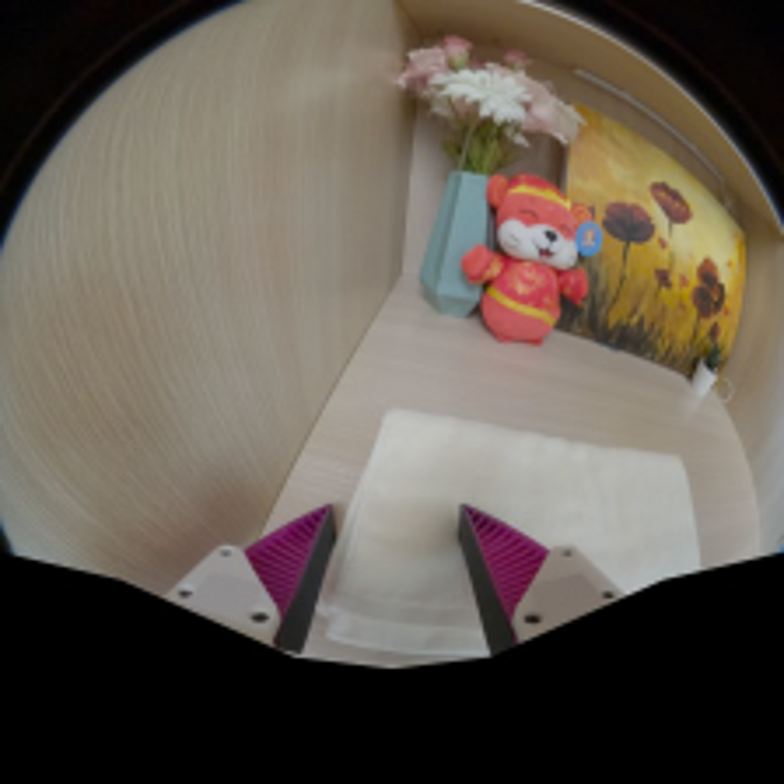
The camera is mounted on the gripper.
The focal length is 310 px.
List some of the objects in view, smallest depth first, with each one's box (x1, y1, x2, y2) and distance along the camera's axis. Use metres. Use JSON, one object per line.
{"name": "white cloth", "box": [318, 410, 700, 658], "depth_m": 0.167}
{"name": "red plush tiger toy", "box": [462, 175, 588, 343], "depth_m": 0.275}
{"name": "blue vase", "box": [420, 172, 494, 318], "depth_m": 0.316}

